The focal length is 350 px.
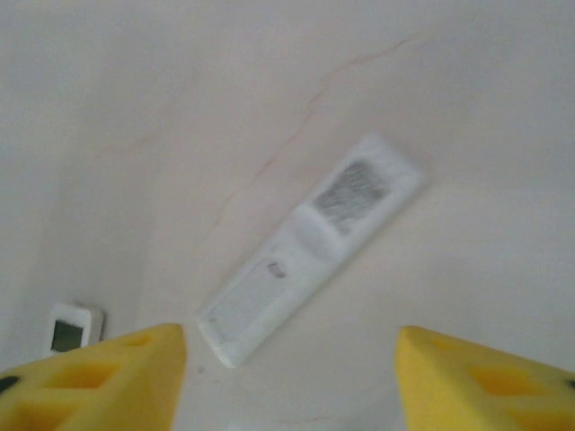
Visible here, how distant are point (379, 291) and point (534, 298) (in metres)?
0.082

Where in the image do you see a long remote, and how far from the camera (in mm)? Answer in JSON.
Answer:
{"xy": [309, 249], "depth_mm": 242}

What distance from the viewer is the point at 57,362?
2.74 inches

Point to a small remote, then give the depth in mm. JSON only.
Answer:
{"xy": [70, 330], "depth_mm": 303}

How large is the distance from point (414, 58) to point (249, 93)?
127 millimetres

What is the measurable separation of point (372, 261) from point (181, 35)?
0.273 m

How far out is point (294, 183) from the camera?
25.8cm

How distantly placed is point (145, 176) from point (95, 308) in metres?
0.128

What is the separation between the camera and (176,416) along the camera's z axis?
0.266 m

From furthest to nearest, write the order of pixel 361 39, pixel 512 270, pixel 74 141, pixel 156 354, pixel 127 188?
pixel 74 141 → pixel 127 188 → pixel 361 39 → pixel 512 270 → pixel 156 354

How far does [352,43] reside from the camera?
257 millimetres

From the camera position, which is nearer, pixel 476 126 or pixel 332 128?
pixel 476 126

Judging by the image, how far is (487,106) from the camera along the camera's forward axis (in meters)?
0.213

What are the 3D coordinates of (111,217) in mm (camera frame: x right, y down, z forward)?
(-162, 2, 328)

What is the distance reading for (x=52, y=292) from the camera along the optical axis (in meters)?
0.345

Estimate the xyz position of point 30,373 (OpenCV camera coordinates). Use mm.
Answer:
(-48, 30, 65)

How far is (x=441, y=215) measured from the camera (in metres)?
0.214

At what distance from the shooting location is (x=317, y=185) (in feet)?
0.819

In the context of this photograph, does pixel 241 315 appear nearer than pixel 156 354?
No
